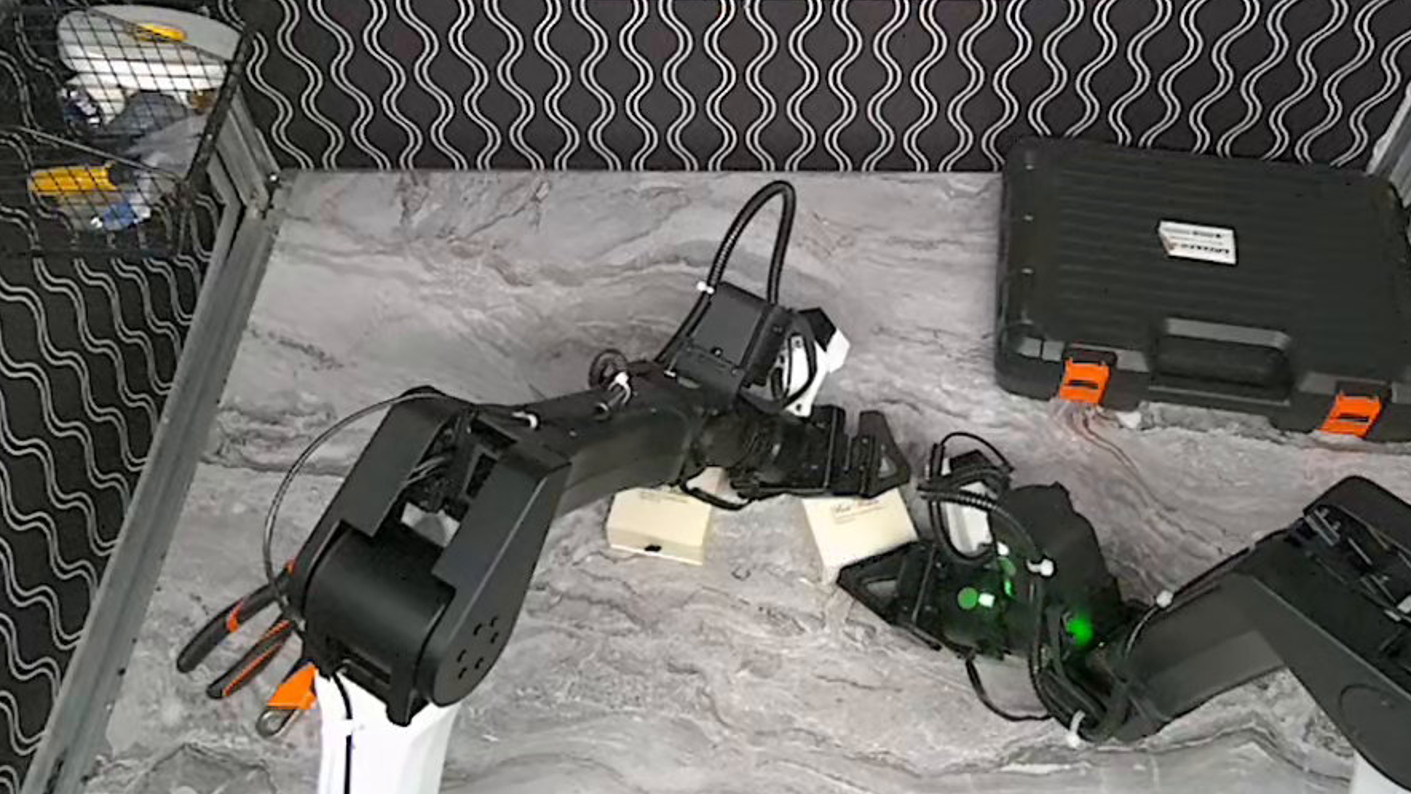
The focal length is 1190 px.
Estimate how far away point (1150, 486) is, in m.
1.012
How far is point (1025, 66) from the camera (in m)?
1.165
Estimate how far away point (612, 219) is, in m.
1.199
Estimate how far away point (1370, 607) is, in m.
0.576
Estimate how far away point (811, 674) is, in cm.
90.4
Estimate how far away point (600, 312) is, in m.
1.120
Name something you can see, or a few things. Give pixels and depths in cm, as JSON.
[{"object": "cream drawer jewelry box", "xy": [642, 520], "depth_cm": 95.5}, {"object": "black plastic tool case", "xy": [1127, 278], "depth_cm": 106.5}, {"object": "black wire corner basket", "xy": [79, 90], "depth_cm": 84.5}]
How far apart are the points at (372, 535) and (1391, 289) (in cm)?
90.0
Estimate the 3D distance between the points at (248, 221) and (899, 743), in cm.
86.4
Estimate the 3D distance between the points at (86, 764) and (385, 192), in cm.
58.1
